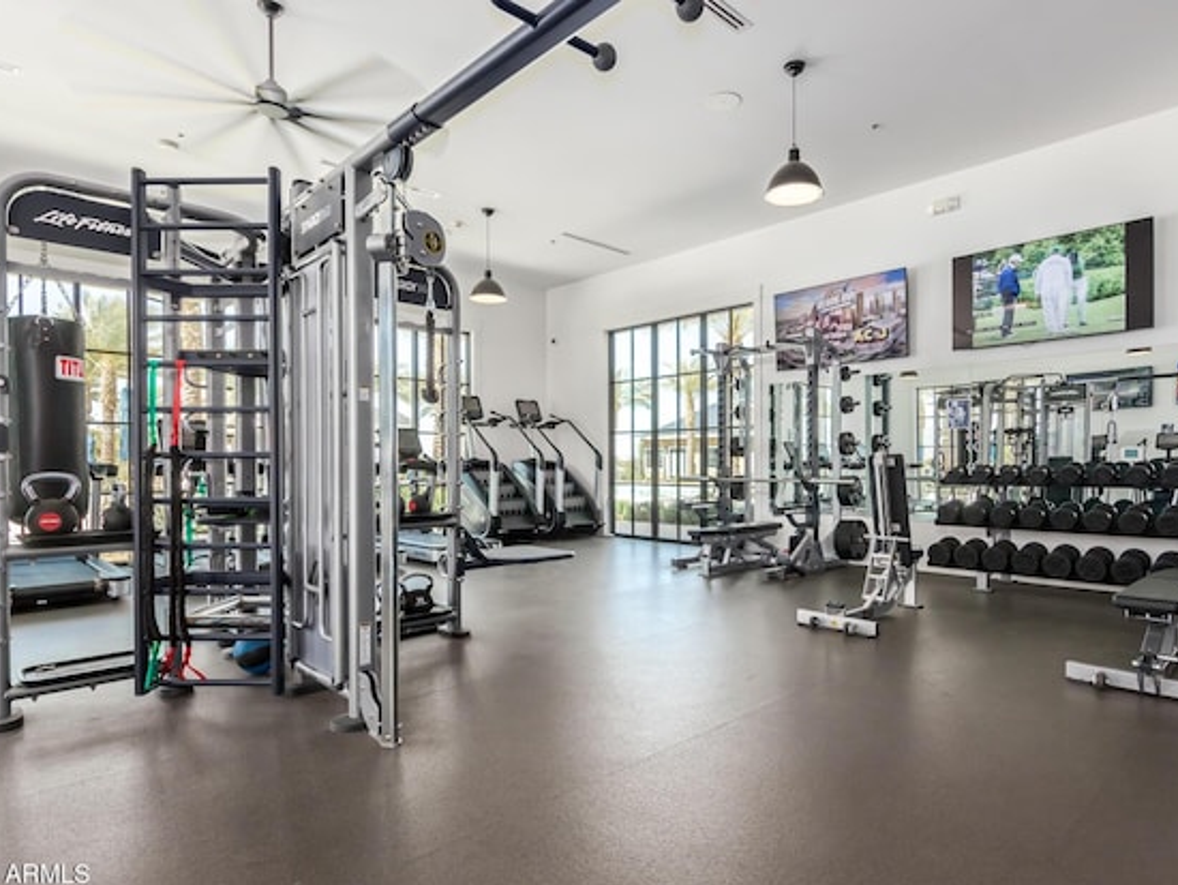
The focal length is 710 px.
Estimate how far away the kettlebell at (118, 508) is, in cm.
347.1
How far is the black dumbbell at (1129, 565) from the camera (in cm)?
549.0
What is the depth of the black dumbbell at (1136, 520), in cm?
542.4
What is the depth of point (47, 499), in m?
3.135
